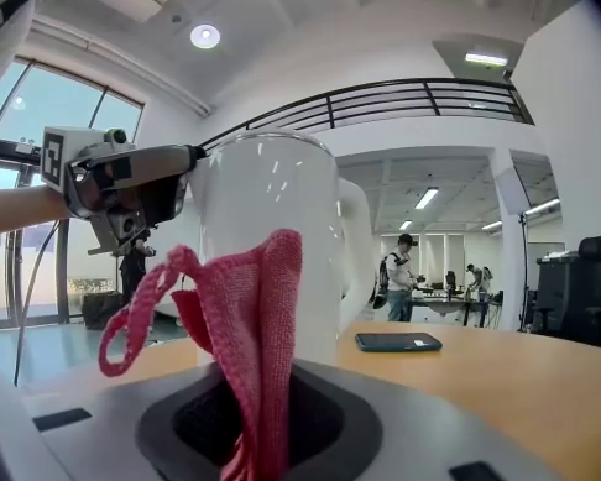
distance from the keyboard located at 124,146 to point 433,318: No keyboard in view.
point 205,136 range from camera: 4.04 m.
dark phone (x, y): 398,343
